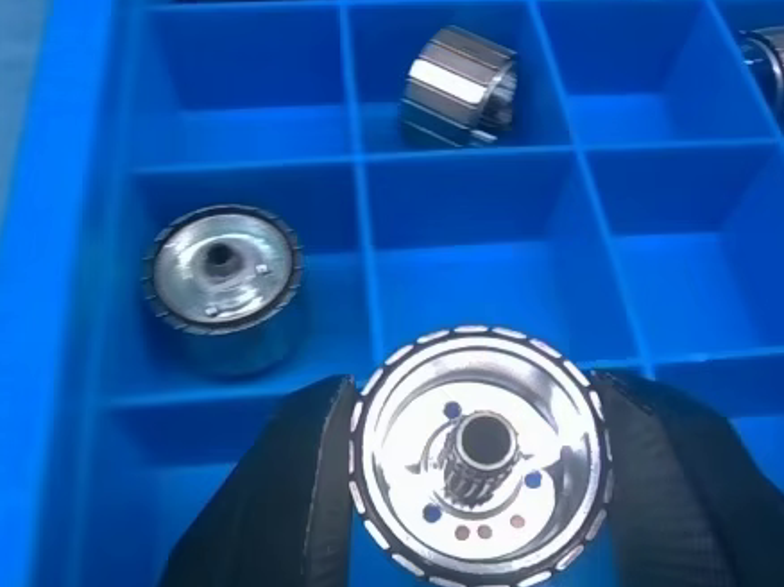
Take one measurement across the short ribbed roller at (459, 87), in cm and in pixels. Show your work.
True size: about 3.0 cm
Edges: (406, 82), (515, 94)
Size in the image = sqrt((515 - 406)^2 + (94 - 82)^2) = 110 px
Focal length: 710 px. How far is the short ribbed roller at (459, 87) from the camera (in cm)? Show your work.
Depth = focal length * true size / size in the image = 710 * 3.0 / 110 = 19.4 cm
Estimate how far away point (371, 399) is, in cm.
10.2
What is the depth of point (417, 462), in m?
0.100
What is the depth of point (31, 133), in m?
0.129
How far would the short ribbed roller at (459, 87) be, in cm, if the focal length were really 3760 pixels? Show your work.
Depth = focal length * true size / size in the image = 3760 * 3.0 / 110 = 102.5 cm
